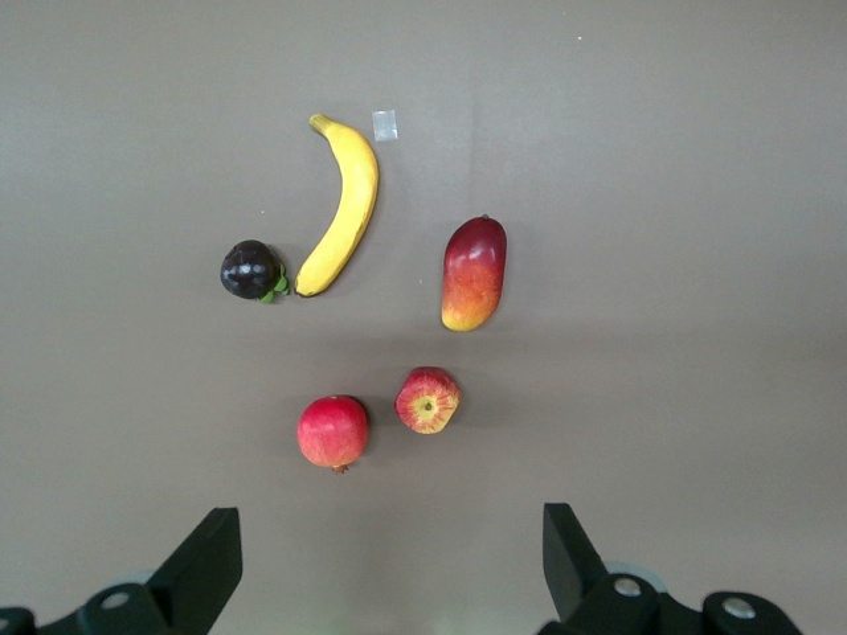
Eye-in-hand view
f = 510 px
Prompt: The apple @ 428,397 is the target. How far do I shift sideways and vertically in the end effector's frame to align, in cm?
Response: right by 1.0 cm, down by 4.9 cm

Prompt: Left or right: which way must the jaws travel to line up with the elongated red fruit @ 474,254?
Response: right

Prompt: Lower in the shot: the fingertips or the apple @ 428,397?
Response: the fingertips

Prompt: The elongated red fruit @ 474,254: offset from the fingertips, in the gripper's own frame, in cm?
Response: right by 5.6 cm, up by 10.0 cm, forward by 35.7 cm

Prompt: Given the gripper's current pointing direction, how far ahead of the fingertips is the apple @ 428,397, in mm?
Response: 373 mm

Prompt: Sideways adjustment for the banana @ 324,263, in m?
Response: left by 0.098 m

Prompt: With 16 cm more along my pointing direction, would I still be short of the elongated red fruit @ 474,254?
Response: yes

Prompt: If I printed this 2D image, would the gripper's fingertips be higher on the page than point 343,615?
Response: yes

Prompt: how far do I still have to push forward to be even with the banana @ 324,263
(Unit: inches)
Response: 15.1 in

